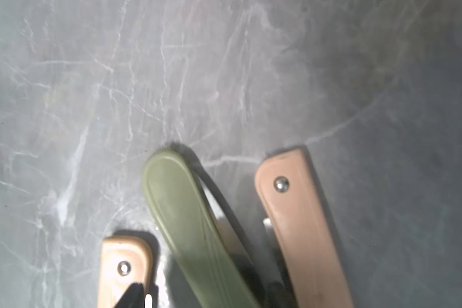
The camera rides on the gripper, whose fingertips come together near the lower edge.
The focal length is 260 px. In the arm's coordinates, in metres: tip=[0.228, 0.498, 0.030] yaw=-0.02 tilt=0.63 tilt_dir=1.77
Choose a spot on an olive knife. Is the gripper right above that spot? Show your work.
Olive knife: pixel (195, 236)
Spot straight below the gripper: (201, 290)
Gap right in the image: about -0.002 m
Gap up in the image: about 0.019 m
Image right, in the arm's axes = (cos(yaw), sin(yaw)) = (cos(-0.02), sin(-0.02)) = (1.000, -0.020)
Image up, in the arm's axes = (-sin(yaw), cos(yaw)) = (0.020, 1.000)
Move = gap right * image right + gap up * image up = -0.002 * (1.000, -0.020) + 0.019 * (0.020, 1.000) = (-0.002, 0.019) m
New position = tip + move = (0.228, 0.498) + (-0.002, 0.019) = (0.226, 0.517) m
Distance to move = sqrt((-0.002)^2 + 0.019^2) = 0.019 m
Lined up (within 0.02 m)? 0.019 < 0.02, so yes
